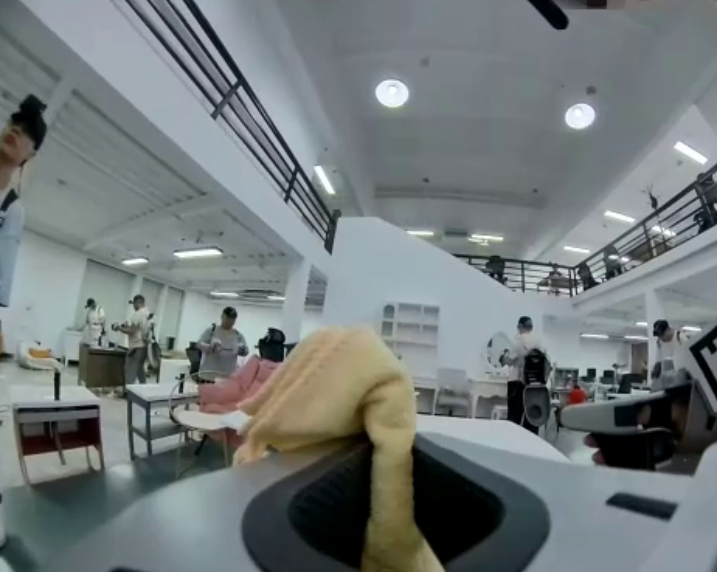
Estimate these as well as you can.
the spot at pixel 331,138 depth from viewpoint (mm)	4392
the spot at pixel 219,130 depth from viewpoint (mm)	1862
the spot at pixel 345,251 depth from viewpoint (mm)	4535
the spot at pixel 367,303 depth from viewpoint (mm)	4029
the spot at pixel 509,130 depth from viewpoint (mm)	4214
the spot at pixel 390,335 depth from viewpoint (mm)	3696
